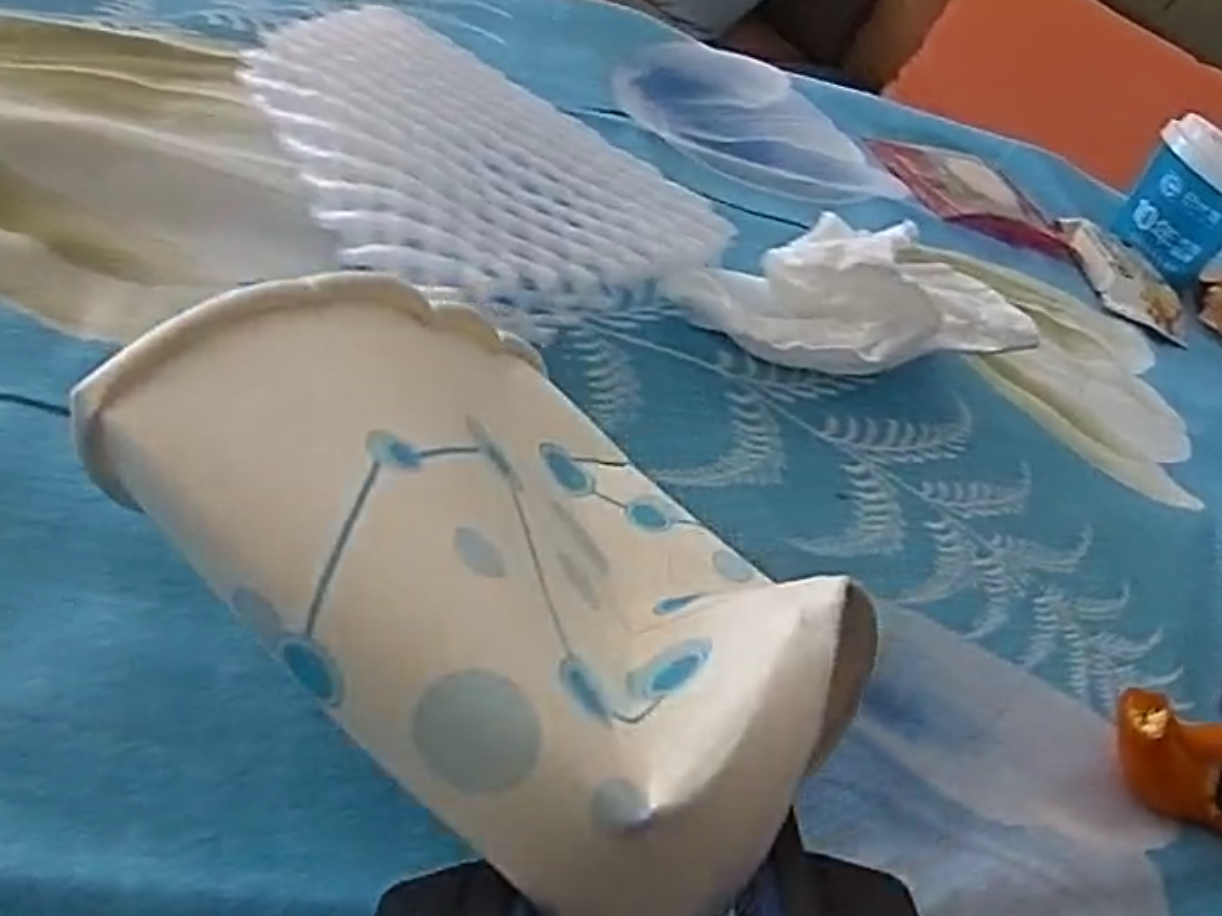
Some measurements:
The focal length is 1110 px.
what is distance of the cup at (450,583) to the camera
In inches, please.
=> 3.8 inches from the camera.
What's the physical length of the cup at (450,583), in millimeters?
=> Roughly 72 millimeters at its longest.
